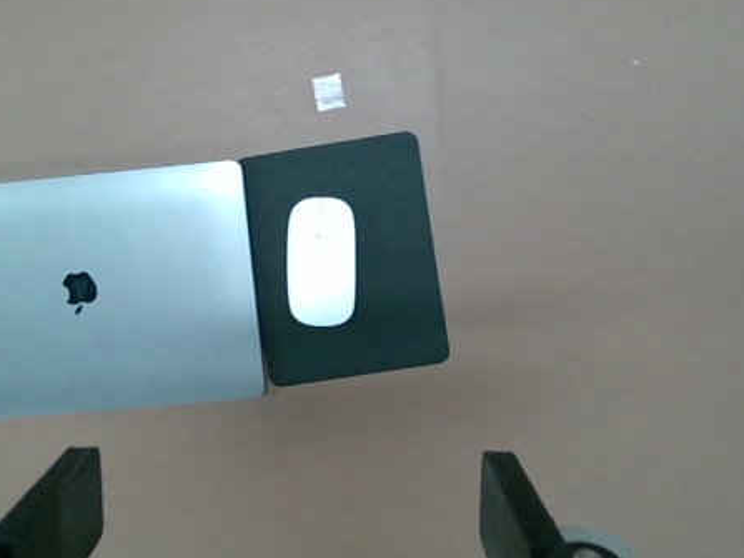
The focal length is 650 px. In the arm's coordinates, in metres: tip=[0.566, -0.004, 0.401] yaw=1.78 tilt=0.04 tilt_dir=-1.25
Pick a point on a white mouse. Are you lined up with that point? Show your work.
White mouse: at (322, 255)
Spot straight below the gripper: (342, 250)
Gap right in the image: about -0.018 m
Gap up in the image: about -0.004 m
Image right, in the arm's axes = (cos(yaw), sin(yaw)) = (cos(1.78), sin(1.78)) = (-0.208, 0.978)
Image up, in the arm's axes = (-sin(yaw), cos(yaw)) = (-0.978, -0.208)
Move = gap right * image right + gap up * image up = -0.018 * (-0.208, 0.978) + (-0.004) * (-0.978, -0.208) = (0.008, -0.017) m
New position = tip + move = (0.566, -0.004) + (0.008, -0.017) = (0.574, -0.021) m
Length of the move = sqrt(0.008^2 + (-0.017)^2) = 0.019 m
Lined up (within 0.02 m)? 0.019 < 0.02, so yes
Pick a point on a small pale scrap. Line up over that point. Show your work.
Small pale scrap: at (330, 97)
Spot straight below the gripper: (342, 250)
Gap right in the image: about -0.010 m
Gap up in the image: about 0.133 m
Image right, in the arm's axes = (cos(yaw), sin(yaw)) = (cos(1.78), sin(1.78)) = (-0.208, 0.978)
Image up, in the arm's axes = (-sin(yaw), cos(yaw)) = (-0.978, -0.208)
Move = gap right * image right + gap up * image up = -0.010 * (-0.208, 0.978) + 0.133 * (-0.978, -0.208) = (-0.128, -0.037) m
New position = tip + move = (0.566, -0.004) + (-0.128, -0.037) = (0.438, -0.041) m
Length of the move = sqrt((-0.128)^2 + (-0.037)^2) = 0.133 m
Already lined up (within 0.02 m)? 0.133 >= 0.02, so no
